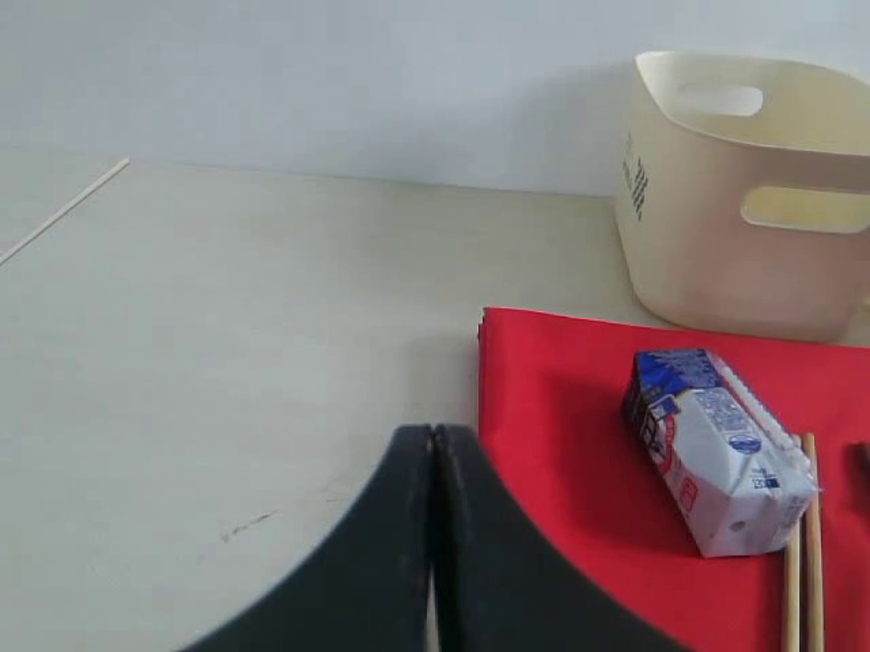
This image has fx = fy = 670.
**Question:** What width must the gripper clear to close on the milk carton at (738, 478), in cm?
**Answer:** Somewhere near 5.9 cm.

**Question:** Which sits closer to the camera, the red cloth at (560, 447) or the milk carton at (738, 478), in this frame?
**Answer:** The milk carton is in front.

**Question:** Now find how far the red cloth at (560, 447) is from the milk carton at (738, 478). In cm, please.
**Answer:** roughly 9.4 cm

